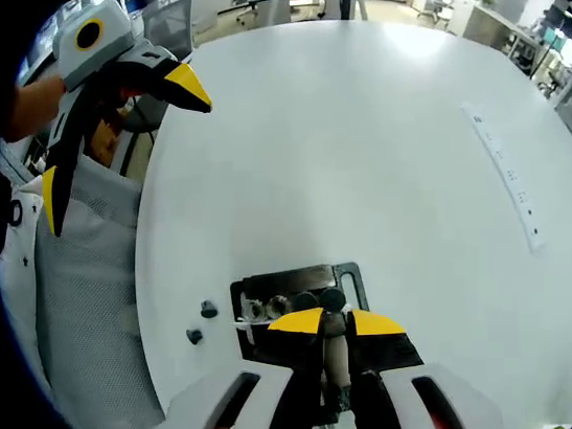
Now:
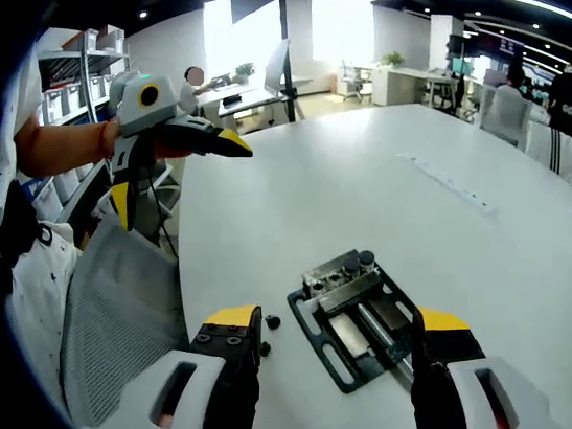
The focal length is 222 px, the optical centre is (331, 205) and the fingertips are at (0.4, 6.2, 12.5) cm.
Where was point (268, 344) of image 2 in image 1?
[200, 333]
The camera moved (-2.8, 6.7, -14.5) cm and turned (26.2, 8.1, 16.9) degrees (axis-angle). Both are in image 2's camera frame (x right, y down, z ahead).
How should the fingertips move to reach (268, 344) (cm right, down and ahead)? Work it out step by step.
Same point in image 1: (200, 333)
Lens distortion: too large to triangulate
Depth: about 21.7 cm
Right of the camera: about -7.4 cm
Down from the camera: about 16.4 cm
Offset = (right, down, depth) - fingertips = (-7.4, 16.4, 21.7) - (0.4, 6.2, 12.5) = (-7.8, 10.2, 9.2) cm
Is that point where the fingertips would close? no
